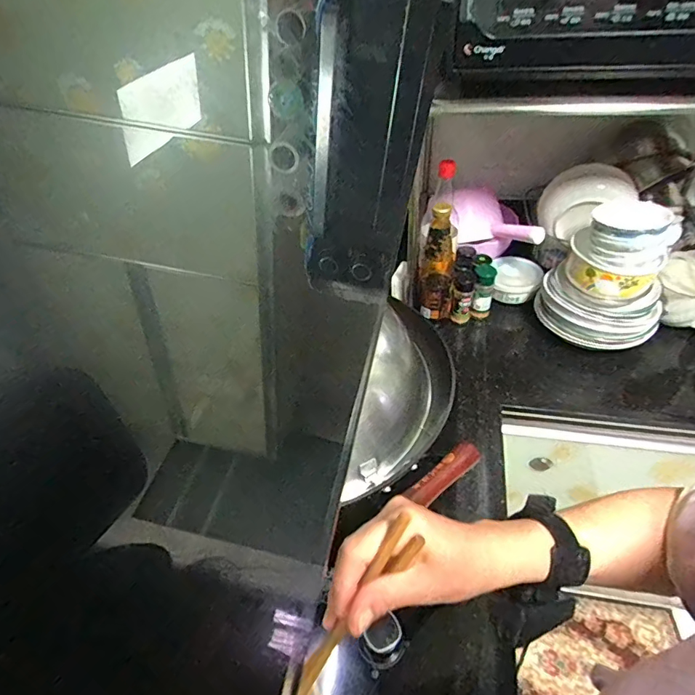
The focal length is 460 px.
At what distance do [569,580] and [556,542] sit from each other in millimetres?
28

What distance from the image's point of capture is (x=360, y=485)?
55.1 centimetres

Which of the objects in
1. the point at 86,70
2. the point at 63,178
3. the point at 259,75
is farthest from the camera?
the point at 63,178

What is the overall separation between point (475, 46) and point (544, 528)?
1.989 feet

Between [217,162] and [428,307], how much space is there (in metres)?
0.490

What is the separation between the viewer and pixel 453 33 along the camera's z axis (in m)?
0.619

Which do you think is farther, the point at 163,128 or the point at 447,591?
the point at 163,128

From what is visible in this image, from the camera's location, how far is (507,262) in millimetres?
1009

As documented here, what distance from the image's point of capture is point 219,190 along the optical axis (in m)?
0.929

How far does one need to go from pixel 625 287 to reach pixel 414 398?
0.426 meters

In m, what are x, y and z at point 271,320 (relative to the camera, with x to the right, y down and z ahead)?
(-0.183, -0.064, 1.119)

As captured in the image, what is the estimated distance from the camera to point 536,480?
919mm

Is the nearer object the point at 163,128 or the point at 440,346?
the point at 440,346

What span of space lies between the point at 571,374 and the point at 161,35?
2.984 feet

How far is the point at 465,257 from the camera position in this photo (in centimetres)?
92.3

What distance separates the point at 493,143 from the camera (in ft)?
3.829

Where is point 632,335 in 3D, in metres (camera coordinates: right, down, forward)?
(0.500, -0.021, 0.812)

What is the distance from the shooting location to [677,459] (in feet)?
2.642

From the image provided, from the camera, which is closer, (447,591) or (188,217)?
(447,591)

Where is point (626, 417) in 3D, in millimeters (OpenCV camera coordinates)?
(451, 114, 751)

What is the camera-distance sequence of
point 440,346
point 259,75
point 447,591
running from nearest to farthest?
point 447,591 → point 440,346 → point 259,75

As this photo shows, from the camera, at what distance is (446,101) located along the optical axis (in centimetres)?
68.7

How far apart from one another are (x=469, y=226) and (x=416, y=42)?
1.390 ft
